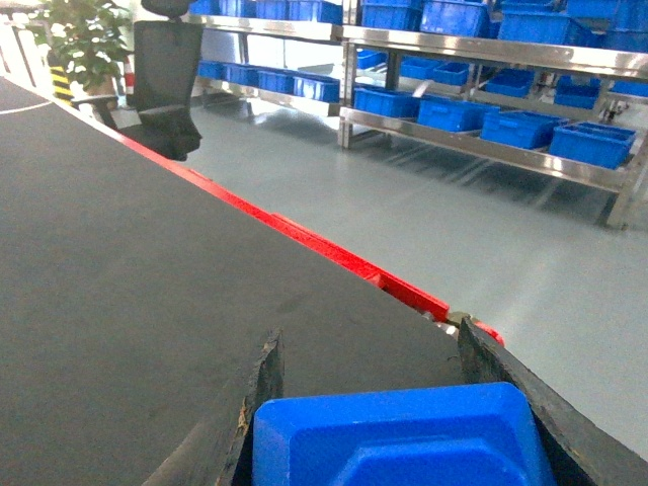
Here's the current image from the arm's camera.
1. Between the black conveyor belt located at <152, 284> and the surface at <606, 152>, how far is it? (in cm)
~243.6 cm.
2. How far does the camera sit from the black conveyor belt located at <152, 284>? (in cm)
~51.1 cm.
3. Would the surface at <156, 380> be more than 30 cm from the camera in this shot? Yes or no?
Yes.
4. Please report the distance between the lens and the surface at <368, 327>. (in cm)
~45.3 cm.
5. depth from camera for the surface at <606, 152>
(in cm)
~217.0 cm.
